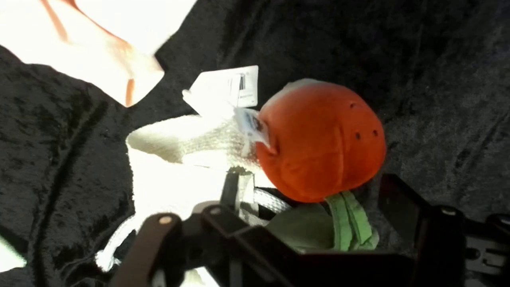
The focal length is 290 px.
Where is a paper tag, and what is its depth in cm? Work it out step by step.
Location: (224, 85)
Edge pixels: (191, 86), (257, 86)
Apparent size = 257 − 191 = 66 px
Physical size ≈ 4.9 cm
Depth = focal length × physical size ÷ apparent size = 290 × 4.9 ÷ 66 = 21.5 cm
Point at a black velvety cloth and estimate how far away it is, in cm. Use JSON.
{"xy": [416, 53], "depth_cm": 19.4}
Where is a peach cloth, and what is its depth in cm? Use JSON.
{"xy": [53, 35], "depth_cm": 17.1}
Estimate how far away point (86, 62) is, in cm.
18.8
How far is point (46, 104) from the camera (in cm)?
23.8
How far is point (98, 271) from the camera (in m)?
0.368
